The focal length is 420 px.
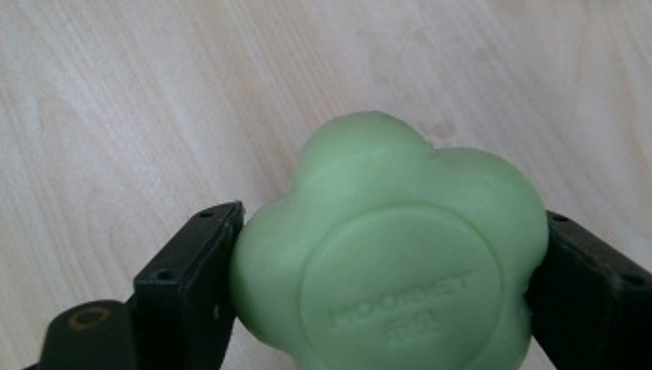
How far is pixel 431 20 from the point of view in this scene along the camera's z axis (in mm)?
150

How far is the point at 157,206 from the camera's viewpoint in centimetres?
14.4

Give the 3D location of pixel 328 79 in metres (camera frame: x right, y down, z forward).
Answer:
(0.001, -0.037, 0.148)

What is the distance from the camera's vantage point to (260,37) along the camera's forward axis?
0.148 m

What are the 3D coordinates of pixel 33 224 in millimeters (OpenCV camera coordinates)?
(-100, 13, 143)

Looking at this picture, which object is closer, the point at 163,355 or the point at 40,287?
the point at 163,355

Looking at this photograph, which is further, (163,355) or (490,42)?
(490,42)

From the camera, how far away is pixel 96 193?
14.4 cm

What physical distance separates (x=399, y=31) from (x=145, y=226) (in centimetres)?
11.2

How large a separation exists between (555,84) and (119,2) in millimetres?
158

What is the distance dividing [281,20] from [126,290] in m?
0.108

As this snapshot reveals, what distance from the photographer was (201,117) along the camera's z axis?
0.479 feet

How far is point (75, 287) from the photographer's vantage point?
0.142m

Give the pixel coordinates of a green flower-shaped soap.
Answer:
(389, 271)

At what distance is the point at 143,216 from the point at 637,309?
138mm

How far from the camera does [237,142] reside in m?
0.146

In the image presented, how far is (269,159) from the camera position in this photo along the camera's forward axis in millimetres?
146
